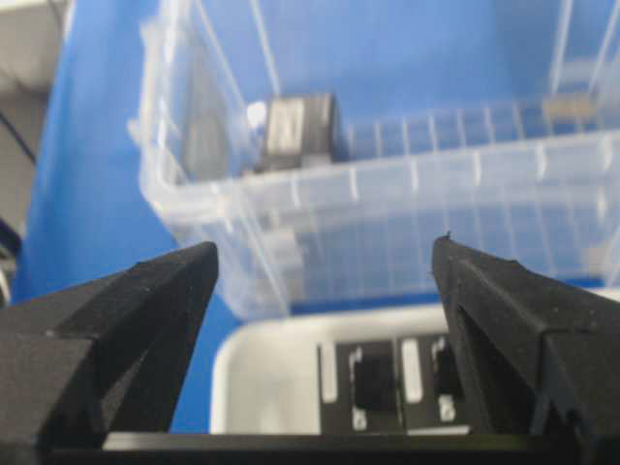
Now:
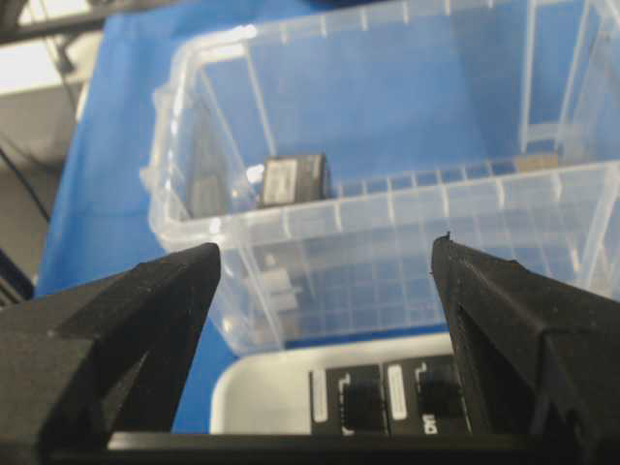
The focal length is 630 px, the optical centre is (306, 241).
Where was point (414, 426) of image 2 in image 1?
[429, 409]
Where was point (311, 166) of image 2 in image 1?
[320, 110]
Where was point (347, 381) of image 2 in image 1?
[358, 357]
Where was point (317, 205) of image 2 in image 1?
[330, 173]
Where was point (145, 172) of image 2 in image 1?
[135, 125]
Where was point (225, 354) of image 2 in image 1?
[226, 315]
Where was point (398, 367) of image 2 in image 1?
[413, 343]
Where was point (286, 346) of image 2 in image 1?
[292, 311]
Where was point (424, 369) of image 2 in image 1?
[442, 345]
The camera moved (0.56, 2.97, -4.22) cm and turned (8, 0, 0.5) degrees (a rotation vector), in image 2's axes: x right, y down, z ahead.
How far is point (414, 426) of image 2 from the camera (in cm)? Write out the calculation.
In image 1: (429, 409)
Lens distortion: small
Corrected for the turn = (429, 409) rotated by (-8, 0, -0.5) degrees = (437, 506)
Parallax in y = 506 - 426 = 80 px
Pixels from centre = 506 - 241 = 265 px
Depth = (focal length × move down - pixels from centre × move ahead) / parallax = (630 × 2.97 - 265 × (-4.22)) / 80 = (1871.1 - (-1118.3)) / 80 = 2989.4 / 80 = 37.4 cm
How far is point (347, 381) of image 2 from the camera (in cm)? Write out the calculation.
In image 1: (358, 357)
Lens distortion: small
Corrected for the turn = (358, 357) rotated by (-8, 0, -0.5) degrees = (361, 450)
Parallax in y = 450 - 381 = 69 px
Pixels from centre = 450 - 241 = 209 px
Depth = (focal length × move down - pixels from centre × move ahead) / parallax = (630 × 2.97 - 209 × (-4.22)) / 69 = (1871.1 - (-881.98)) / 69 = 2753.08 / 69 = 39.9 cm
